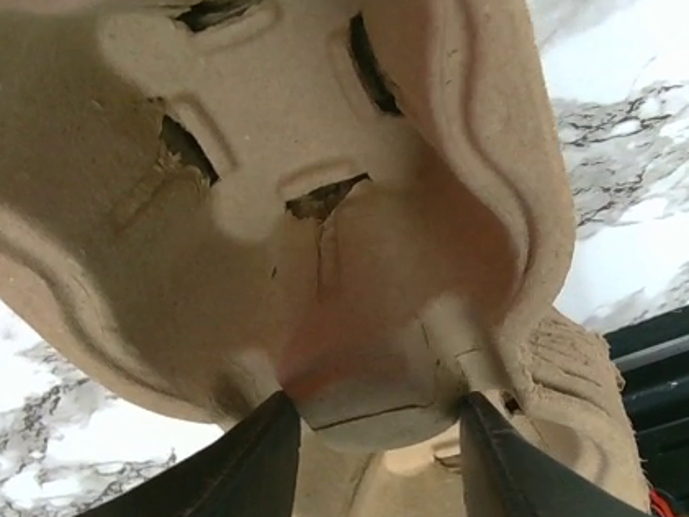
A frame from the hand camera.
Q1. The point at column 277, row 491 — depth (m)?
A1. 0.108

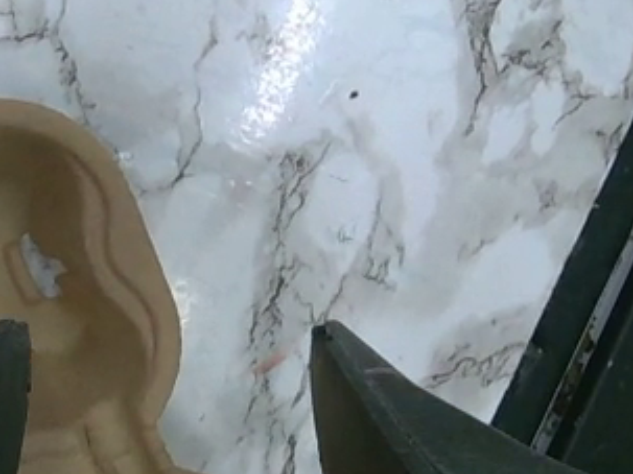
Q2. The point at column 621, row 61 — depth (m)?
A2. 0.322

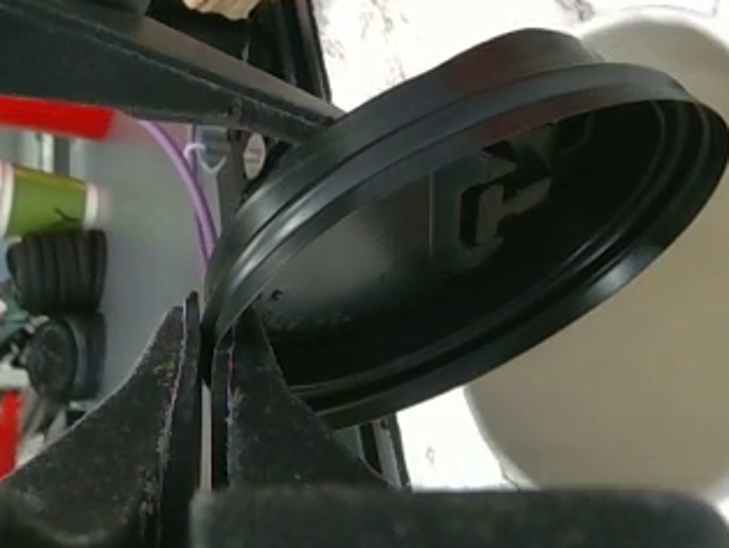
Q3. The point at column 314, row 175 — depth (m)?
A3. 0.125

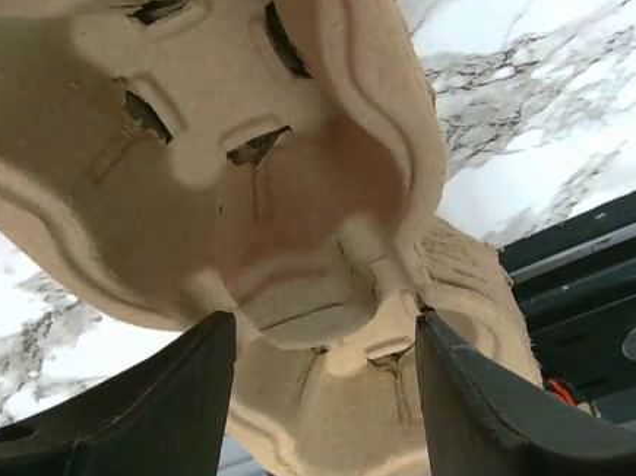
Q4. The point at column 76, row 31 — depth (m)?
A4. 0.149

